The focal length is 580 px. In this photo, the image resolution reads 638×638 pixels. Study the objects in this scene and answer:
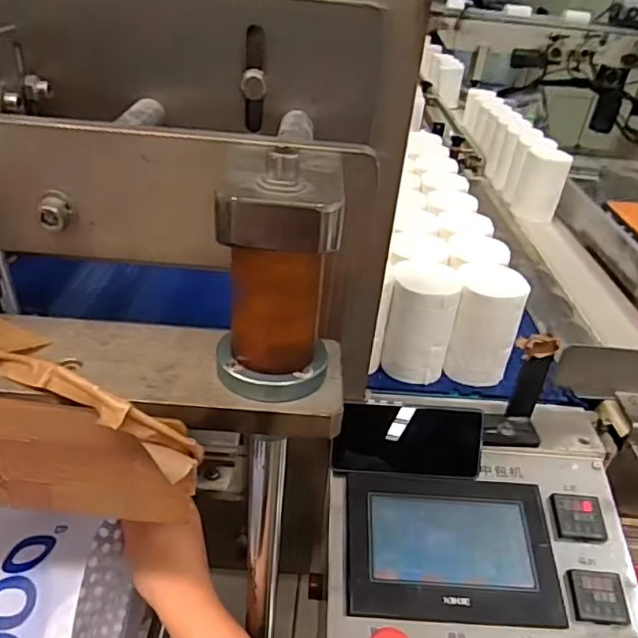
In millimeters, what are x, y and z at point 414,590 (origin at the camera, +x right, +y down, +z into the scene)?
(92, 261, 528)

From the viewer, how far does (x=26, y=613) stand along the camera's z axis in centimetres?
35.1

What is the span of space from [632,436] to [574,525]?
164 millimetres

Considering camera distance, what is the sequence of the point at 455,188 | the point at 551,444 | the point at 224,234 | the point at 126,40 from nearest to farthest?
the point at 224,234, the point at 126,40, the point at 551,444, the point at 455,188

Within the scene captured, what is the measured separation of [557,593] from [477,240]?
47.5 cm

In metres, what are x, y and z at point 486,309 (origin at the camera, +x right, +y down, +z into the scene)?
(0.201, -0.008, 0.715)

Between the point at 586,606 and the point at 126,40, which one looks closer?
the point at 126,40

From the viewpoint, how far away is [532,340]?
25.24 inches

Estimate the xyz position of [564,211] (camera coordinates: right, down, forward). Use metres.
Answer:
(0.514, -0.216, 1.274)

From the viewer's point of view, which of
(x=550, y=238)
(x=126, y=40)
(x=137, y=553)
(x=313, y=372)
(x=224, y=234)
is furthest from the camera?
(x=550, y=238)

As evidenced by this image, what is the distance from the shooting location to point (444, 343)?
28.87 inches

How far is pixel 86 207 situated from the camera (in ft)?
0.977

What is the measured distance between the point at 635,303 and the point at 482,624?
0.695 meters

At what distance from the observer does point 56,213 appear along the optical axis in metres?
0.286

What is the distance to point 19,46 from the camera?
0.435m

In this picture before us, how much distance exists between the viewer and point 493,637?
0.506m

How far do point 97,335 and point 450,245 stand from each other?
0.608 meters

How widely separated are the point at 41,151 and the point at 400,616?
1.550 feet

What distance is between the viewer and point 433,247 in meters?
0.810

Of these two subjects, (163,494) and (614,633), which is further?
(614,633)

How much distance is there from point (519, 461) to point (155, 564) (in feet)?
1.409

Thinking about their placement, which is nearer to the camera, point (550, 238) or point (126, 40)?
point (126, 40)

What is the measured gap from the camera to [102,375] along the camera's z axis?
26.8 cm
